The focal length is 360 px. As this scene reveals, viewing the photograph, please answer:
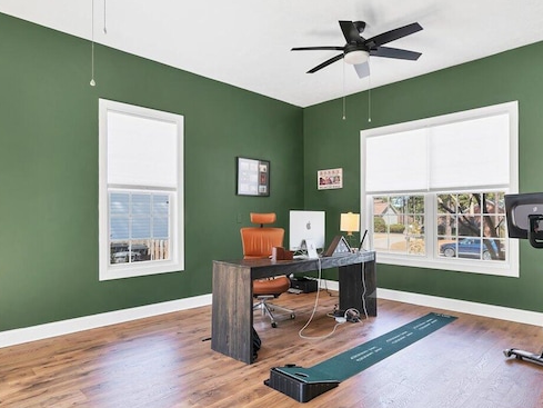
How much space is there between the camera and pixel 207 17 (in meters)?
3.44

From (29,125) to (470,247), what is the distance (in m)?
5.21

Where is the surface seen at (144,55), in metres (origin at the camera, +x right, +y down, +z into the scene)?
(-1.52, -1.78, 4.24)

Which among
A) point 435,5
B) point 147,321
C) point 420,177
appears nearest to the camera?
point 435,5

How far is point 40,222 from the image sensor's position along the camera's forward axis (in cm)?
344

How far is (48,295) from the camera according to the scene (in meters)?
3.46

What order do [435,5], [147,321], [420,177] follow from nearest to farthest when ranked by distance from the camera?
1. [435,5]
2. [147,321]
3. [420,177]

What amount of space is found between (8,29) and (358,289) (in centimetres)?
458

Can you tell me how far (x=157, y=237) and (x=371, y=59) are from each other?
346 centimetres

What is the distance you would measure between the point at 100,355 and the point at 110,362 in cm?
22

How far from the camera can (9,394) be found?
7.61 feet

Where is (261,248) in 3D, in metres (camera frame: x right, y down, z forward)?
(-0.12, 0.51, 4.07)

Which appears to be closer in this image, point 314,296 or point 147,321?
point 147,321

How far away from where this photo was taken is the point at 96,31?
144 inches

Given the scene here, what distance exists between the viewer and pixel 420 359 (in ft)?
10.1

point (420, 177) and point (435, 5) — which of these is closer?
point (435, 5)

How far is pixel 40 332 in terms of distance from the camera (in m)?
3.37

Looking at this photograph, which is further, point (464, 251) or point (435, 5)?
point (464, 251)

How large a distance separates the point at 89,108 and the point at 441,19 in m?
3.72

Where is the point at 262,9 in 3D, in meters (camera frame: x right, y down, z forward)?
(-0.09, -1.80, 3.36)

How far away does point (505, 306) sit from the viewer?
14.1 ft

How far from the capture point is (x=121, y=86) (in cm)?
408

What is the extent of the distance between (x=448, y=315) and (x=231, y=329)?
285 centimetres
